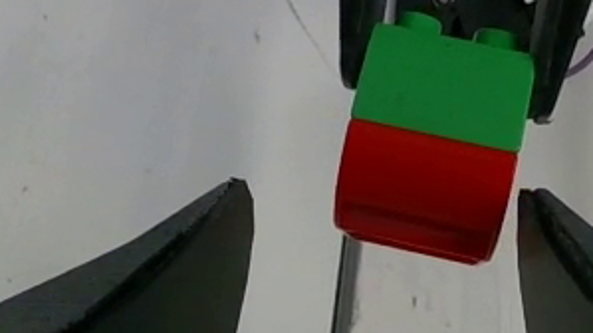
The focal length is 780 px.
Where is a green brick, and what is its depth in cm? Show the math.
Position in the image: (425, 82)
Endpoints: (366, 62), (529, 97)
Span in pixels = sqrt((529 - 366)**2 + (97 - 62)**2) = 167 px
True span ~ 3.0 cm
Depth = focal length * true span / span in pixels = 780 * 3.0 / 167 = 14.0 cm
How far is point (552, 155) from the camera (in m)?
0.719
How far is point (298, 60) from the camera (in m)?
0.560
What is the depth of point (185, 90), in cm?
48.6
